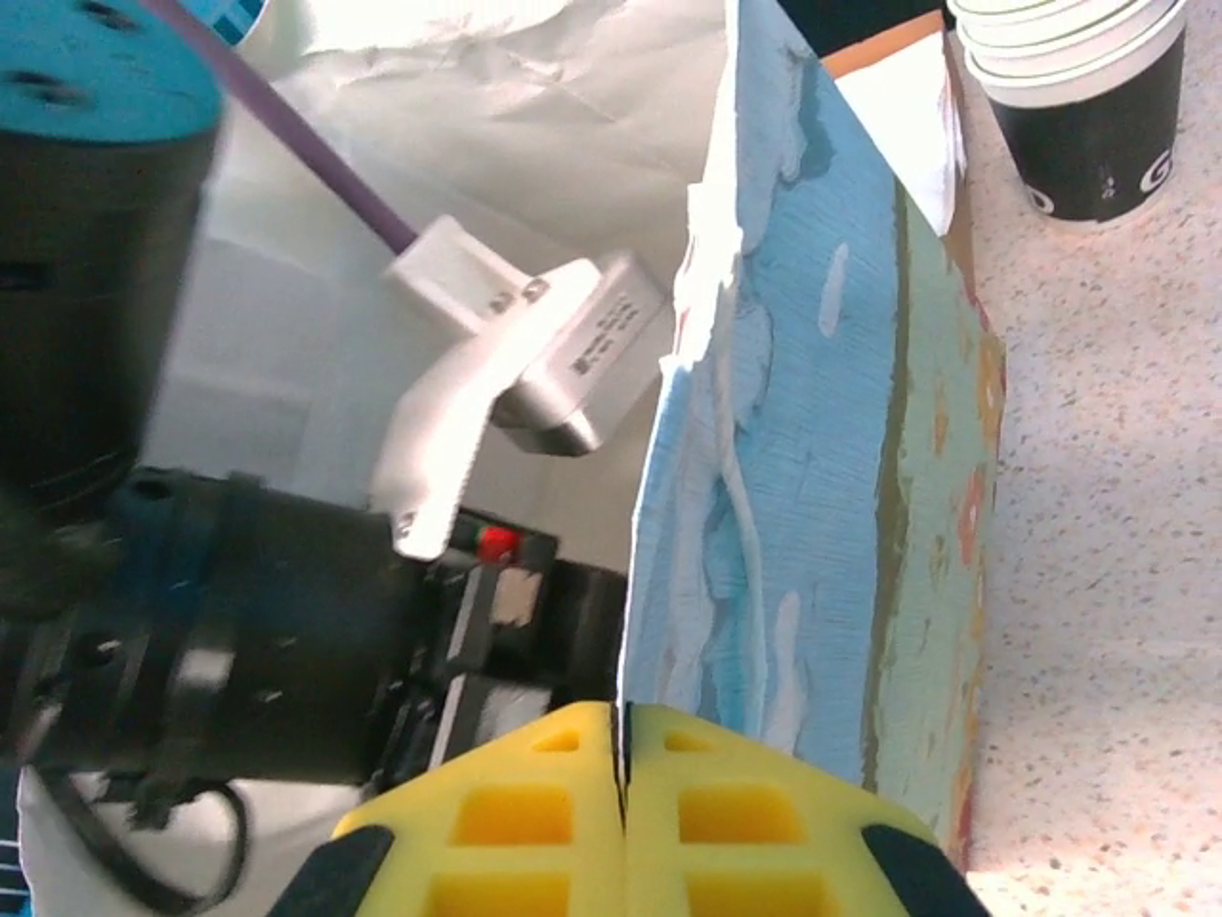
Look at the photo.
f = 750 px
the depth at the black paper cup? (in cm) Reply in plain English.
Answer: It's roughly 34.5 centimetres from the lens.
